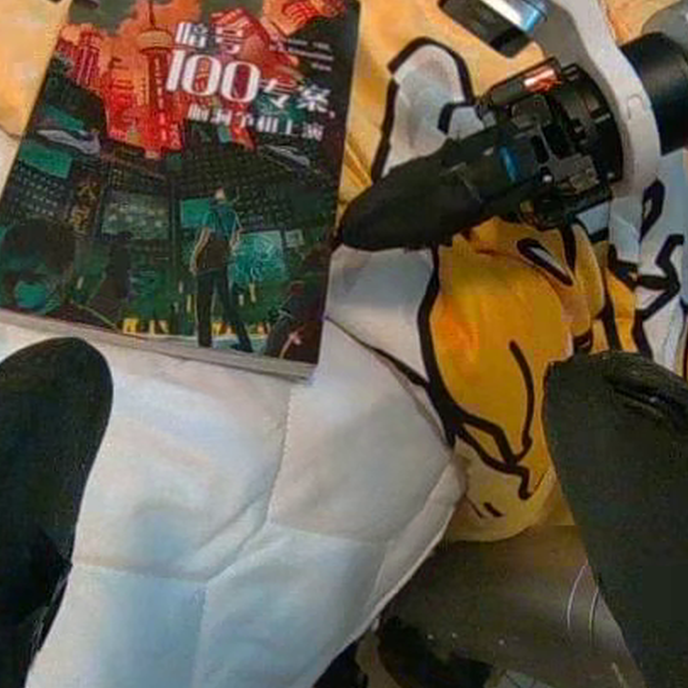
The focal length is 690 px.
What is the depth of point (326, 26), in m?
0.33
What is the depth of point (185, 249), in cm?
28.5
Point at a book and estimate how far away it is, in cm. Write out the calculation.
Location: (178, 151)
Edge pixels: (29, 119), (338, 190)
Span in pixels = sqrt((338 - 29)^2 + (190 - 119)^2) = 317 px
True span: about 13.8 cm
Depth = focal length * true span / span in pixels = 690 * 13.8 / 317 = 30.0 cm
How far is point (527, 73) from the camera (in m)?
0.26
